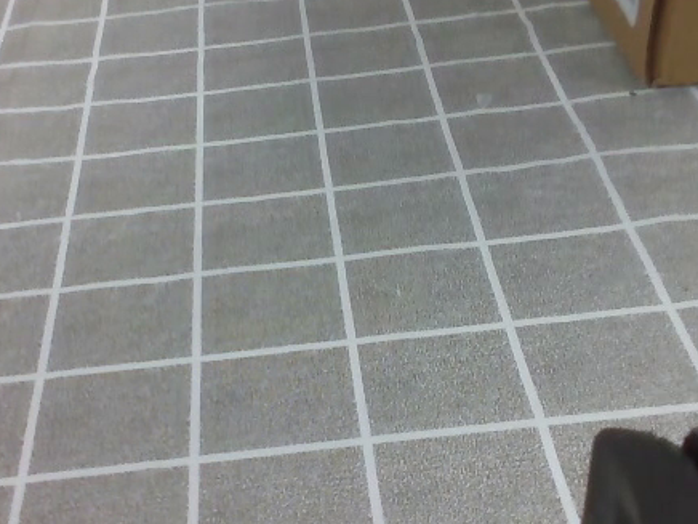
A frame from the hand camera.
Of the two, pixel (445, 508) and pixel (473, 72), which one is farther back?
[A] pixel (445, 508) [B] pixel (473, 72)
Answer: B
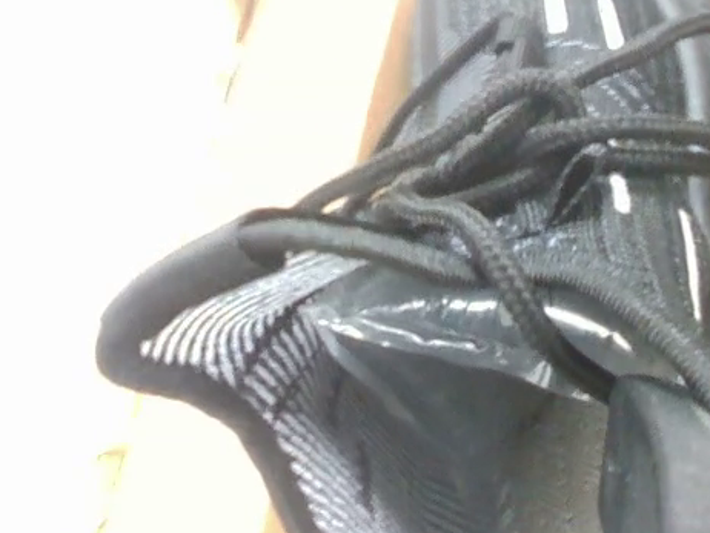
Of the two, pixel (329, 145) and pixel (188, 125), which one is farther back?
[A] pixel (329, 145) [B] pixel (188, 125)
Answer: B
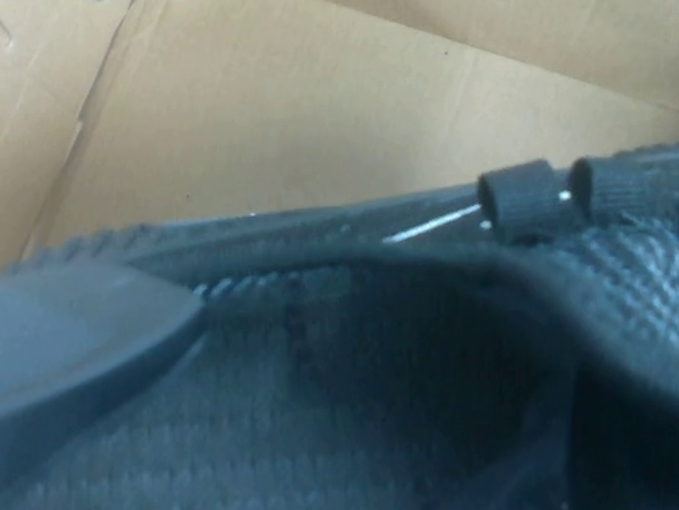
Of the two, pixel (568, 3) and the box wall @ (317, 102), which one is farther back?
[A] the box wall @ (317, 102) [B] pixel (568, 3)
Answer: A
